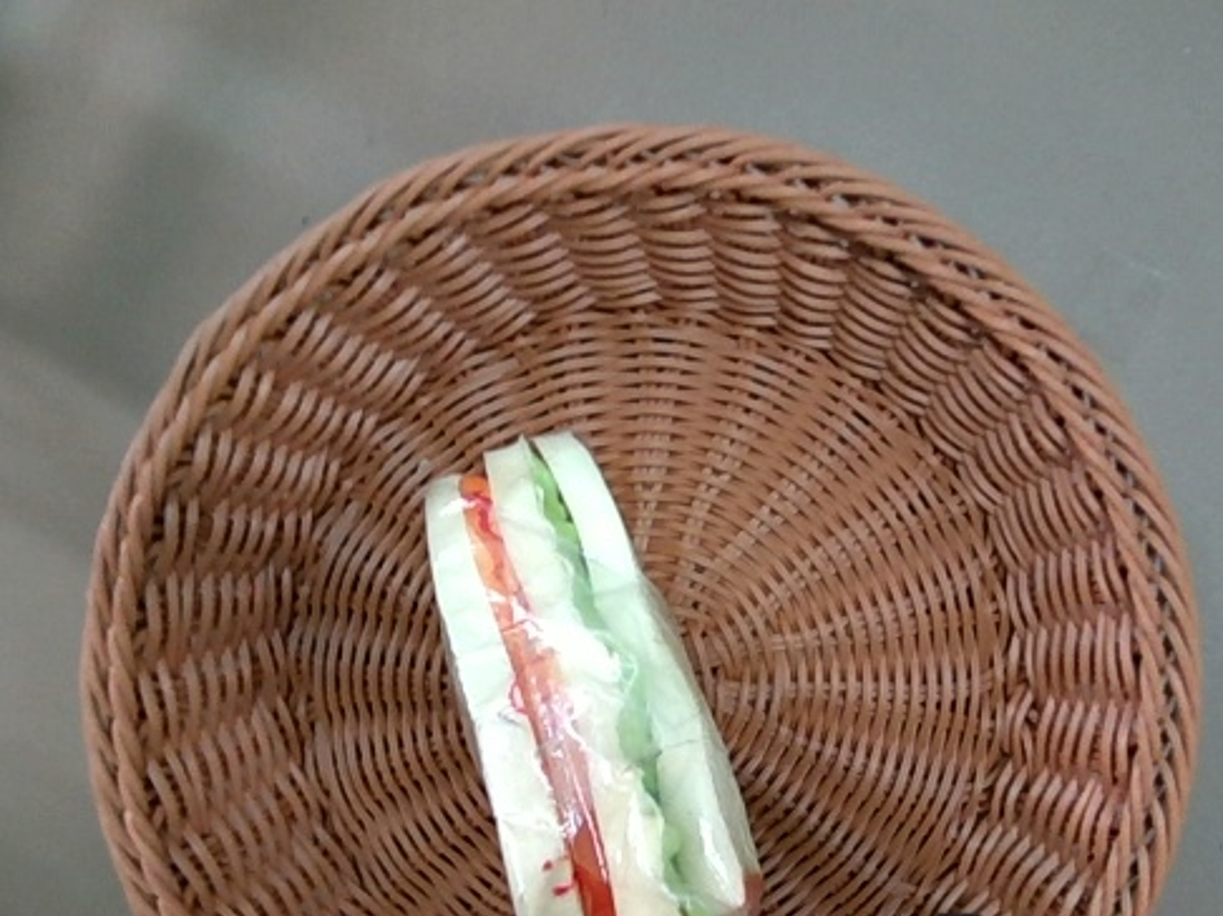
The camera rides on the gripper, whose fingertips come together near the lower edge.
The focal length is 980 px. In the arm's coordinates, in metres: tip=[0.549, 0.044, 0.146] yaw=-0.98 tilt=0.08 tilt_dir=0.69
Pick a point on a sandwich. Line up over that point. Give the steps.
Sandwich: at (580, 738)
Going straight down, the gripper lands at: (653, 819)
Offset right in the picture ~ -0.017 m
Offset up in the picture ~ 0.013 m
Picture right, in the arm's axes = (cos(yaw), sin(yaw)) = (cos(-0.98), sin(-0.98)) = (0.557, -0.830)
Picture up, in the arm's axes = (-sin(yaw), cos(yaw)) = (0.830, 0.557)
Move = offset right * picture right + offset up * picture up = -0.017 * (0.557, -0.830) + 0.013 * (0.830, 0.557) = (0.001, 0.021) m
Target = tip + move = (0.549, 0.044) + (0.001, 0.021) = (0.550, 0.065) m
Length of the move = sqrt(0.001**2 + 0.021**2) = 0.021 m
Already lined up (within 0.02 m)? 0.021 >= 0.02, so no
